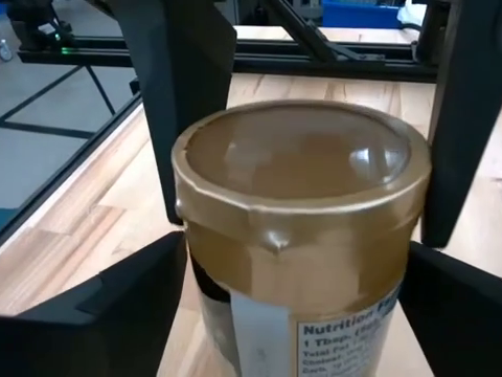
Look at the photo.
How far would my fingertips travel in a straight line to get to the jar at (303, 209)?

54 mm in a straight line.

